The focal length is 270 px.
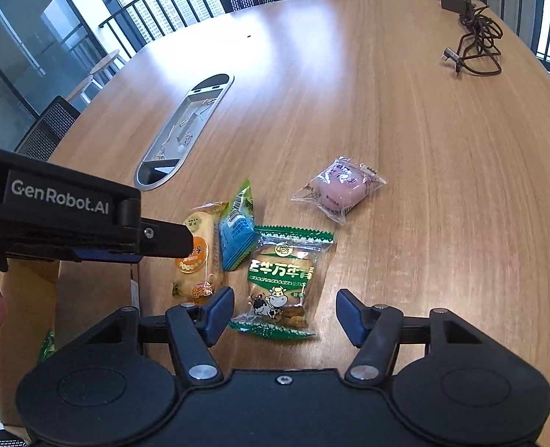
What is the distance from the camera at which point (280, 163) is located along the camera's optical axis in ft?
0.893

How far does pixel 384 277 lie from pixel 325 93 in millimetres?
237

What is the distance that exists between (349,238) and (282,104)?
7.99 inches

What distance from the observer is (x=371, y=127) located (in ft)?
0.859

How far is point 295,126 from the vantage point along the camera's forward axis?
295mm

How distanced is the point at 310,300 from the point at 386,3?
2.177 feet

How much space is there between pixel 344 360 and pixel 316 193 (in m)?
0.126

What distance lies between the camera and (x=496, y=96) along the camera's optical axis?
23.3 cm

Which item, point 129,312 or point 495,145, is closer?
point 129,312

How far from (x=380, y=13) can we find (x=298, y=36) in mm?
196

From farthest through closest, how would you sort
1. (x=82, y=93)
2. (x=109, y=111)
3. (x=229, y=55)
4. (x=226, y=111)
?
(x=82, y=93), (x=109, y=111), (x=229, y=55), (x=226, y=111)

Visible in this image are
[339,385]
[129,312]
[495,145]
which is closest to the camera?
[339,385]

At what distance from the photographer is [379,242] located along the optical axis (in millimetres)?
200

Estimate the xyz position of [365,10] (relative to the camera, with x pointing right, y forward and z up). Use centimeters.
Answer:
(19.0, 44.2, 46.5)

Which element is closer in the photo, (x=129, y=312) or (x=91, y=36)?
(x=129, y=312)

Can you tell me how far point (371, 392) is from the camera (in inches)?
1.91

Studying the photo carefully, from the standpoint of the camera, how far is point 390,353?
0.063 metres

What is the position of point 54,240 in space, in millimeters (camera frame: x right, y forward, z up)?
(-69, 65, -5)

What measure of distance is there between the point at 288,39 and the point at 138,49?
2.058m

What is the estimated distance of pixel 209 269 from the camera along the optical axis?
0.683 ft

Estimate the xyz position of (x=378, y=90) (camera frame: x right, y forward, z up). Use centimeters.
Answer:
(12.4, 28.9, 16.2)

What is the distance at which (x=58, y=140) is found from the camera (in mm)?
689
